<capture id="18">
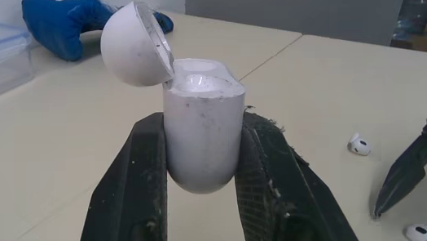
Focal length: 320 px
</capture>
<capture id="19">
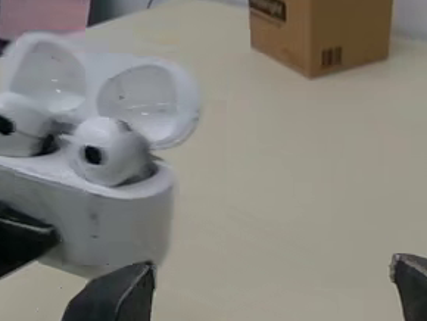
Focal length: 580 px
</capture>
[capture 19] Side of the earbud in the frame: left.
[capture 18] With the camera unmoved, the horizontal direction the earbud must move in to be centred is left.
